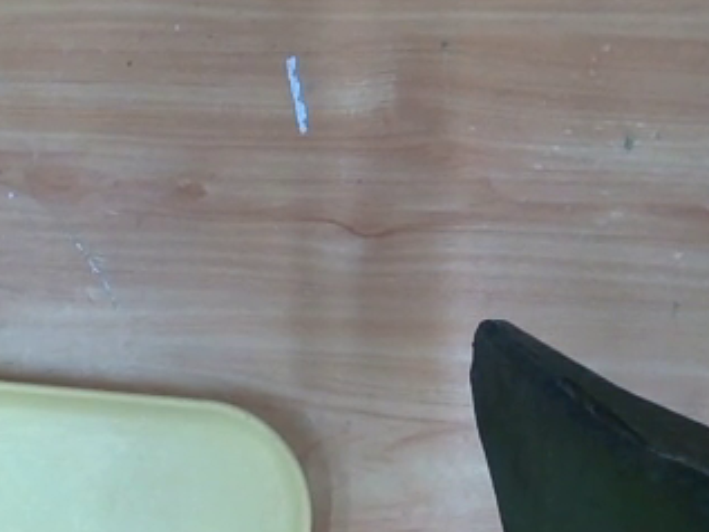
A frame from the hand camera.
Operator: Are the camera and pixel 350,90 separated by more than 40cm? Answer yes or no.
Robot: no
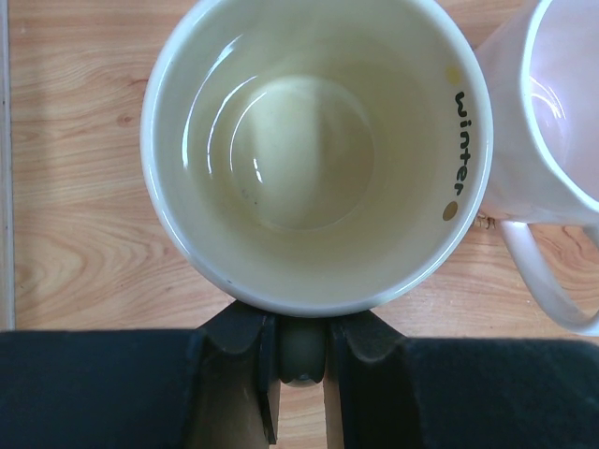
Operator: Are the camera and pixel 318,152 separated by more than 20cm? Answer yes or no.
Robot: no
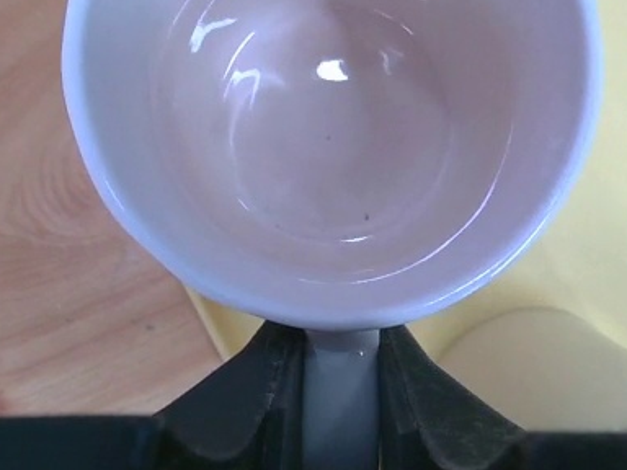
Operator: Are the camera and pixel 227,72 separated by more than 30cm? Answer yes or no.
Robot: no
